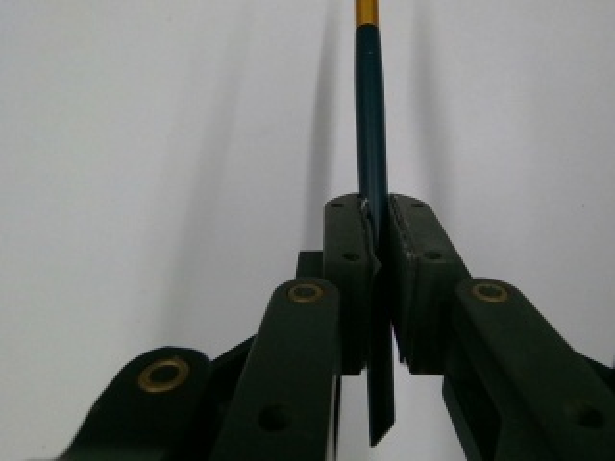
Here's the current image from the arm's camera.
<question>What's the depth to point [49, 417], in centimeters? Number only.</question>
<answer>16.4</answer>
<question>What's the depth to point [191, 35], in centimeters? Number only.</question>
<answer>20.0</answer>
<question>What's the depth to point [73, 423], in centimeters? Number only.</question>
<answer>16.2</answer>
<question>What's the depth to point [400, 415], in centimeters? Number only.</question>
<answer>14.4</answer>
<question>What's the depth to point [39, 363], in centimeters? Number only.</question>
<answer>17.0</answer>
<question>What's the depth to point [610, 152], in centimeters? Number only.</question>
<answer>15.4</answer>
